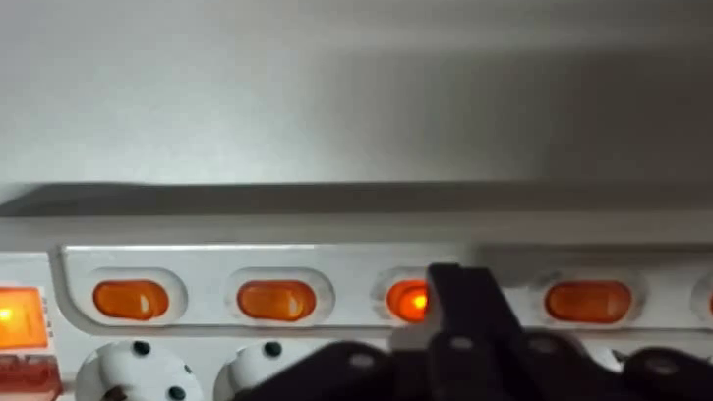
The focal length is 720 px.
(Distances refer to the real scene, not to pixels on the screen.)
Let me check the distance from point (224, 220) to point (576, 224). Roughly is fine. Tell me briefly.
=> Approximately 105 millimetres.
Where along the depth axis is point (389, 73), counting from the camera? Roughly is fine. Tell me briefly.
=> Maybe 217 millimetres.
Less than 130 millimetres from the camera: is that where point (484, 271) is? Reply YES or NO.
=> NO
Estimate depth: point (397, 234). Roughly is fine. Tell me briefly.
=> Estimated at 204 millimetres.
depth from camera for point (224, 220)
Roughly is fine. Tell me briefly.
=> It's 223 millimetres away.
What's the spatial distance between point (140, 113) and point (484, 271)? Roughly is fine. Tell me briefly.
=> About 123 millimetres apart.
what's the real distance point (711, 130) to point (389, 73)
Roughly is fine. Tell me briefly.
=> About 95 millimetres.
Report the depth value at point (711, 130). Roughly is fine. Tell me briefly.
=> Point (711, 130) sits about 216 millimetres away.
